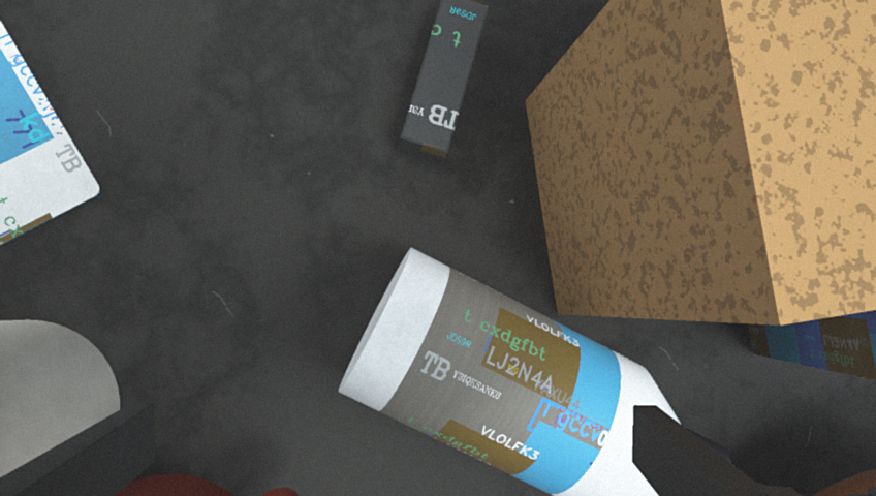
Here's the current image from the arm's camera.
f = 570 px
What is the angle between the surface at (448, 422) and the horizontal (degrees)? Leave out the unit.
43
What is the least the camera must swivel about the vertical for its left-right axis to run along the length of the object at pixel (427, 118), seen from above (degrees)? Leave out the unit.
74
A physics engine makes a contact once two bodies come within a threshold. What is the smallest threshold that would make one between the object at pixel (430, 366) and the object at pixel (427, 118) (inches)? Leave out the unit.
1.6
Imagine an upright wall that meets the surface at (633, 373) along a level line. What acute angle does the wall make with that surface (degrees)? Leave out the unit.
36
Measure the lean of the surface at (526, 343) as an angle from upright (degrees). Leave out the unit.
60
